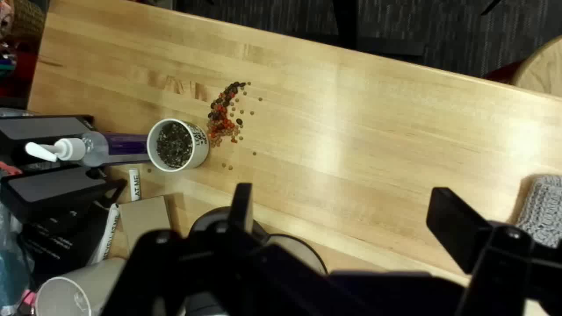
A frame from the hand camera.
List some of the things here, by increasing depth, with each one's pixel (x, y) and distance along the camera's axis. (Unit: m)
hand sanitizer bottle: [93, 149]; 0.405 m
gray knitted cloth: [541, 216]; 0.408 m
white paper cup: [84, 291]; 0.452 m
white paper cup: [200, 141]; 0.495 m
brown cardboard box: [138, 217]; 0.532 m
white marker: [134, 183]; 0.554 m
round wooden stool: [542, 72]; 0.576 m

